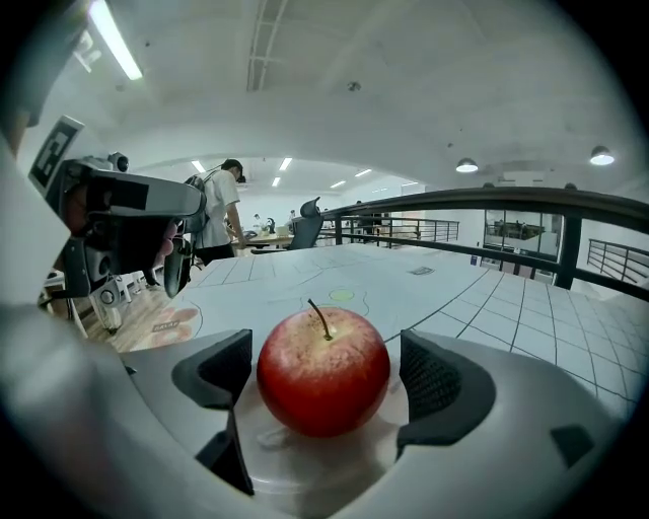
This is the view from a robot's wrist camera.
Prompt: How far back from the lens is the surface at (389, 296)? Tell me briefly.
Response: Maybe 0.26 m.

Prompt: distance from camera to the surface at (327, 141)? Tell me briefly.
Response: About 2.47 m from the camera.

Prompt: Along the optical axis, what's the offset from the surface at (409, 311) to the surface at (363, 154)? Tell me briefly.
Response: 2.61 m behind.

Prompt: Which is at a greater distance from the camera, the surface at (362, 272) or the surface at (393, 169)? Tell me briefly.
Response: The surface at (393, 169).

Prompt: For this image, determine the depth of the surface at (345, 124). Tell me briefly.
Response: Depth: 2.44 m.

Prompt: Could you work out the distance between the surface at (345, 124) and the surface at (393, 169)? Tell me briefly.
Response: Best guess: 1.57 m.

